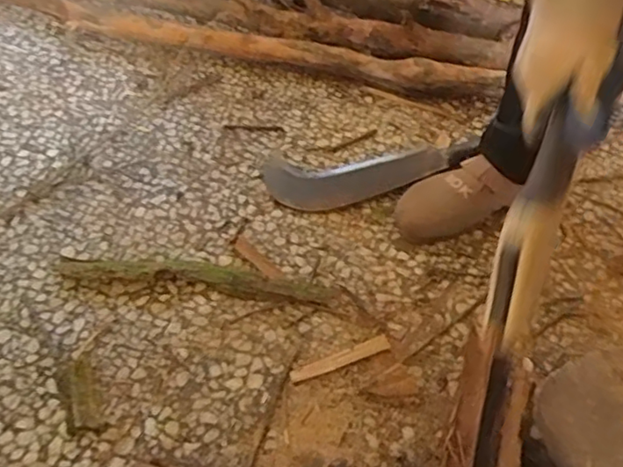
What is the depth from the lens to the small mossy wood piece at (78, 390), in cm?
56.9
